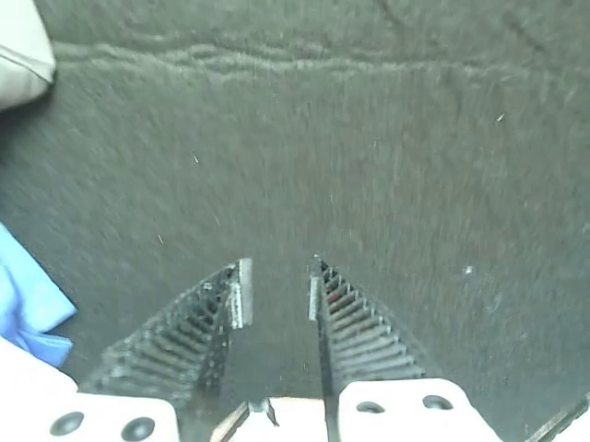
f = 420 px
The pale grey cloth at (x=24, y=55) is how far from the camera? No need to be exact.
18 cm.
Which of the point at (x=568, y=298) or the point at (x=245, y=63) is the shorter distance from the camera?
The point at (x=245, y=63).
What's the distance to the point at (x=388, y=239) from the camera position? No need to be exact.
22 cm.
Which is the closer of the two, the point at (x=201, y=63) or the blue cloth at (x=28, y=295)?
The point at (x=201, y=63).
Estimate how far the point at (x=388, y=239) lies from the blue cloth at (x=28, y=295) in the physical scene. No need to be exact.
18 cm.
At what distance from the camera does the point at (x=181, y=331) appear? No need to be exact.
10 cm.
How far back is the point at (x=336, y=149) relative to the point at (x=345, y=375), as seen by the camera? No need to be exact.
11 cm.
